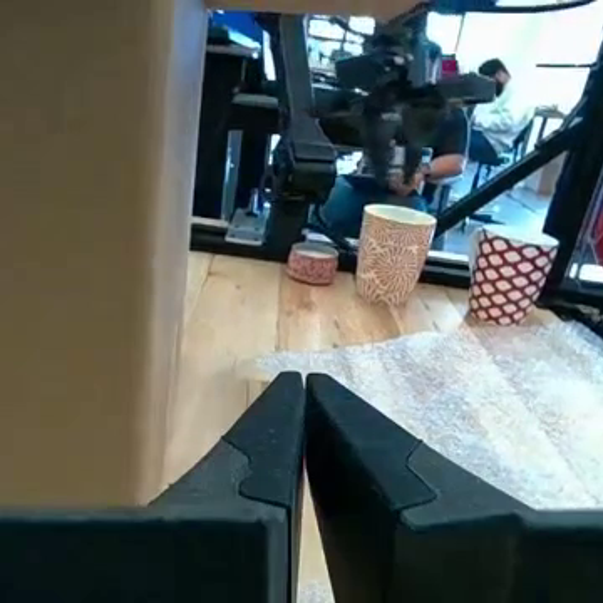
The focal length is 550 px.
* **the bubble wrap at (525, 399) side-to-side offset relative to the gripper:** right: 22.3 cm
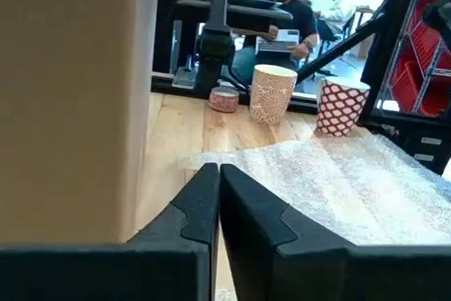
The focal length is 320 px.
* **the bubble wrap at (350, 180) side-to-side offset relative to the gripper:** right: 22.3 cm
